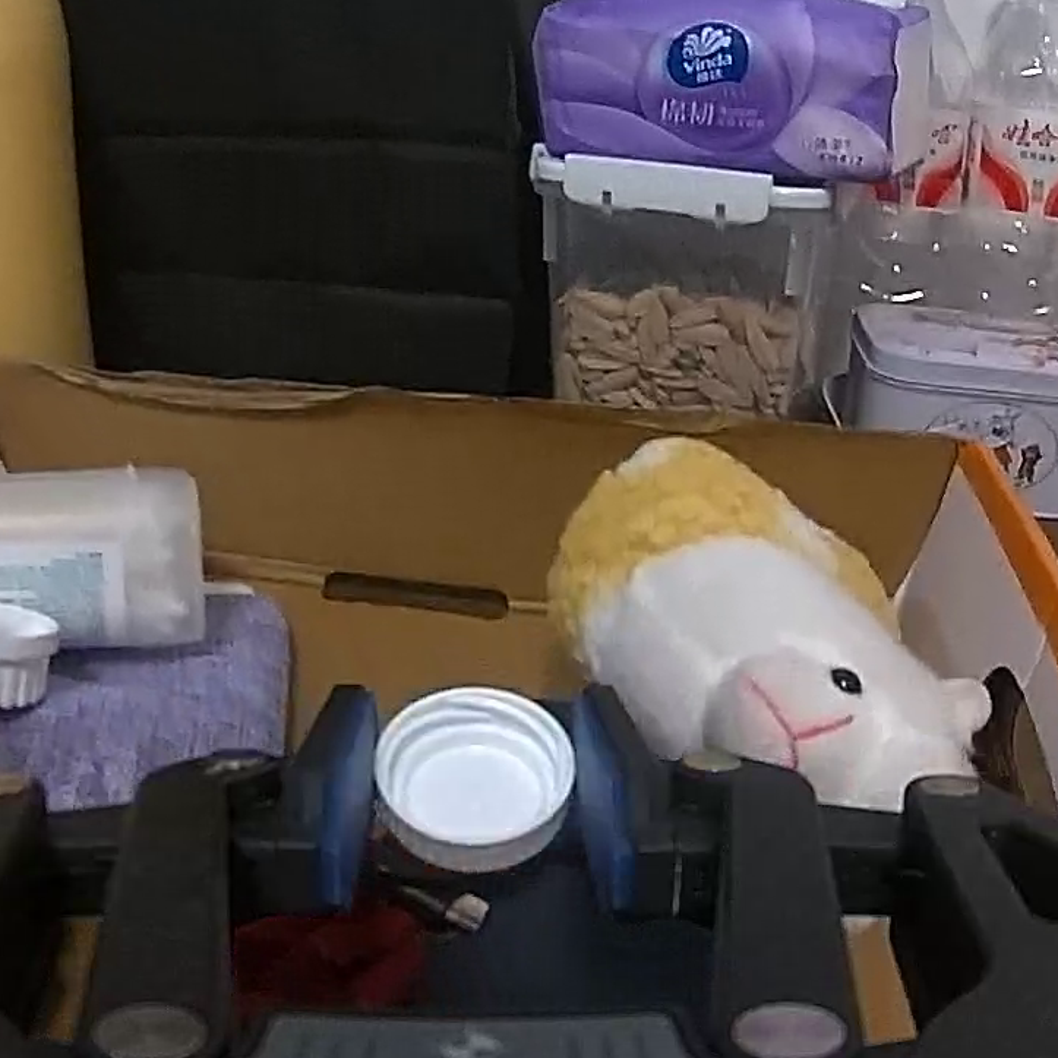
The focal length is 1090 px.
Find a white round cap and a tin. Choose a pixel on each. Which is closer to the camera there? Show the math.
White round cap: at (473, 770), depth ≈ 12.4 cm
Tin: at (985, 397), depth ≈ 38.8 cm
Comparison: 12.4 < 38.8
Answer: white round cap
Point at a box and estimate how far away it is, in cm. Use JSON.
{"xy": [1044, 558], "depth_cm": 22.0}
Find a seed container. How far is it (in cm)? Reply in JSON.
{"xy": [678, 280], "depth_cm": 40.3}
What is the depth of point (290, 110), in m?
0.44
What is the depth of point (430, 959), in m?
0.17
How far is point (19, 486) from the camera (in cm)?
25.7
